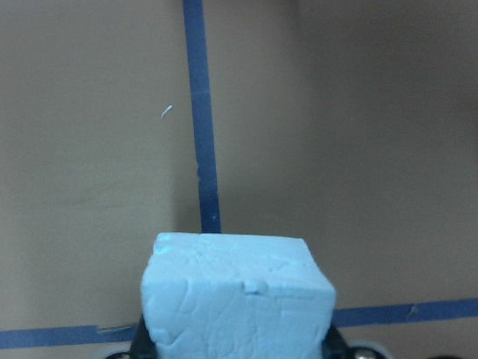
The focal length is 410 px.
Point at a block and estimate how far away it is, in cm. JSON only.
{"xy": [237, 307], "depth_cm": 12.4}
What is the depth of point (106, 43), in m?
0.207
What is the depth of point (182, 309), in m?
0.125
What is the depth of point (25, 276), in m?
0.217
